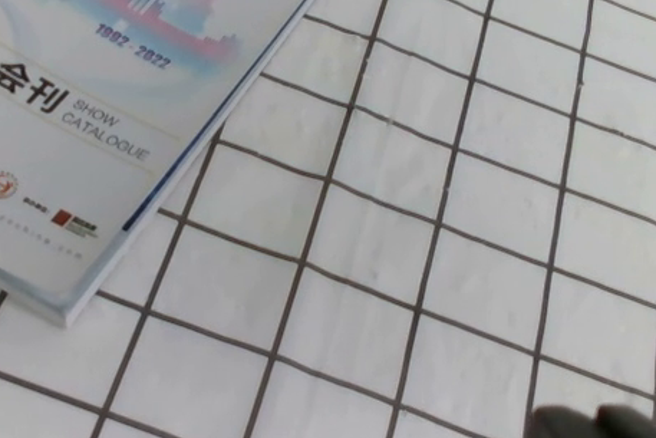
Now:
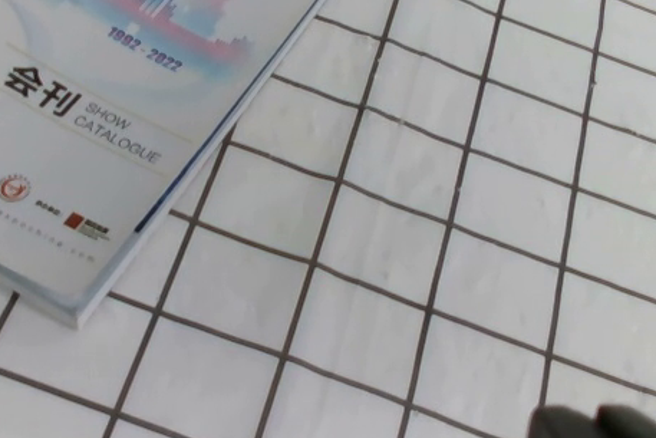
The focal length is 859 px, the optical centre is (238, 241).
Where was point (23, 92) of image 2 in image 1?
[10, 88]
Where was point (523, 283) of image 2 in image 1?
[511, 283]
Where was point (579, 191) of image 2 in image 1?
[566, 192]
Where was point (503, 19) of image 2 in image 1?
[491, 19]
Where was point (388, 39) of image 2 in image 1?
[377, 39]
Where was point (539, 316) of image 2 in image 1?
[527, 317]
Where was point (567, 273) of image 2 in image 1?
[555, 273]
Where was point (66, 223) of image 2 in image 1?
[54, 220]
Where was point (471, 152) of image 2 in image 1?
[459, 152]
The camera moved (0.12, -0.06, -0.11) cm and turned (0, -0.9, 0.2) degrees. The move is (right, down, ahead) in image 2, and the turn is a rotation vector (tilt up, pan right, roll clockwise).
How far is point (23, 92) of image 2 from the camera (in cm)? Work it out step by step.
Same point in image 1: (10, 88)
Lens distortion: small
Without the rotation = (10, 88) rotated by (0, 0.9, -0.2) degrees = (24, 89)
Shift in y = 89 - 92 = -3 px, too small to triangulate
Estimated depth ~ 32.6 cm
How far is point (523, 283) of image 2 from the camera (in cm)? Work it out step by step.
Same point in image 1: (511, 283)
Lens distortion: small
Without the rotation = (511, 283) rotated by (0, 0.9, -0.2) degrees = (526, 282)
Shift in x = 526 - 523 = 3 px, too small to triangulate
Estimated depth ~ 34.1 cm
